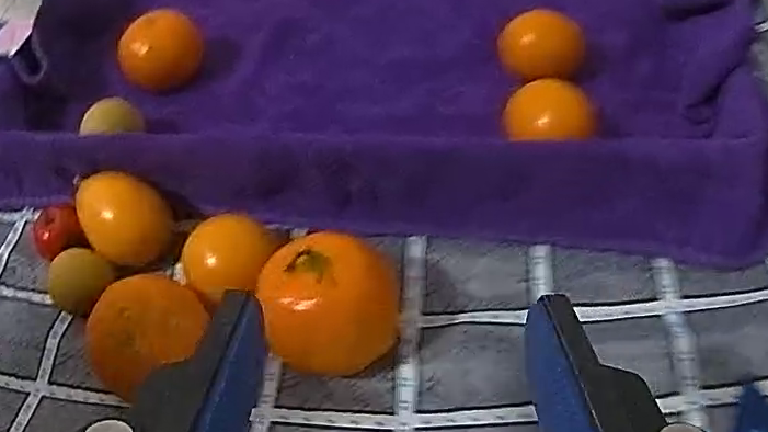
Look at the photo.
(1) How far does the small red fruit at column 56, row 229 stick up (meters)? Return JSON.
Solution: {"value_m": 0.017}
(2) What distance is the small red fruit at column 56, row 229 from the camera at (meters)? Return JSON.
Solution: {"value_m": 0.233}
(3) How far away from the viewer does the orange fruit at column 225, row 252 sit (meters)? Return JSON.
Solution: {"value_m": 0.210}
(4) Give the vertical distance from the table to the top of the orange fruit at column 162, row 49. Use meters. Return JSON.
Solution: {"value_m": 0.031}
